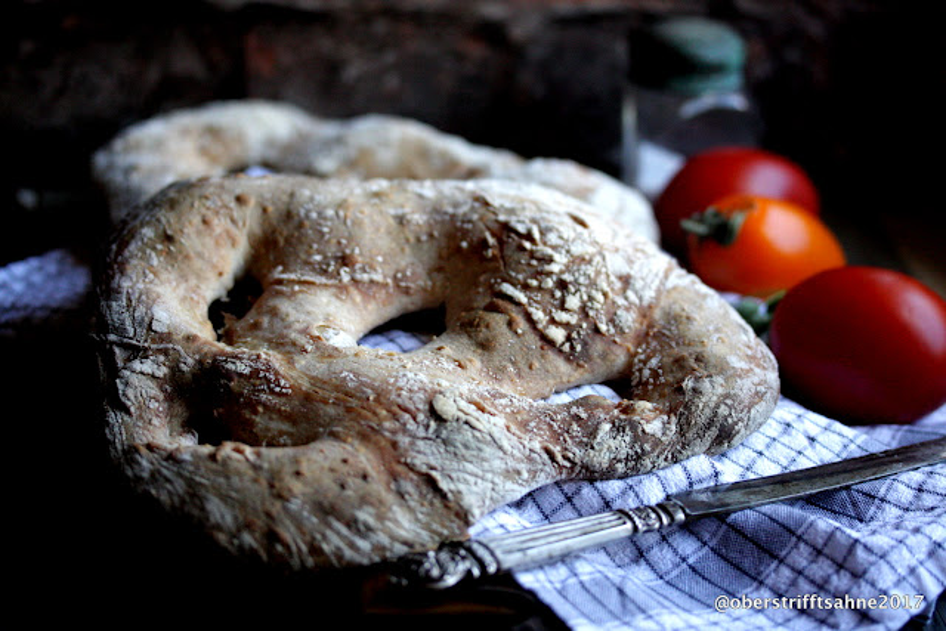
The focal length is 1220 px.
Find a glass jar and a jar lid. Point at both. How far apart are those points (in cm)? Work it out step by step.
Glass jar: at (683, 98), depth ≈ 58.7 cm
Jar lid: at (689, 56), depth ≈ 55.9 cm
Offset in the image plane ≈ 1.4 cm
Depth offset = 58.7 - 55.9 = 2.8 cm
Straight-line distance = √(offset in the image plane² + depth offset²) = √(1.4² + 2.8²) = 3.1 cm
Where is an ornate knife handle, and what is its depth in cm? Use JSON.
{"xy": [529, 546], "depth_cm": 35.9}
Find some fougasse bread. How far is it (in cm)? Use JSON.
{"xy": [430, 405], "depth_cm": 37.6}
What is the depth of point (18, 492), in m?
0.393
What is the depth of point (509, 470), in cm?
37.6
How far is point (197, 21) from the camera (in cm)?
59.6
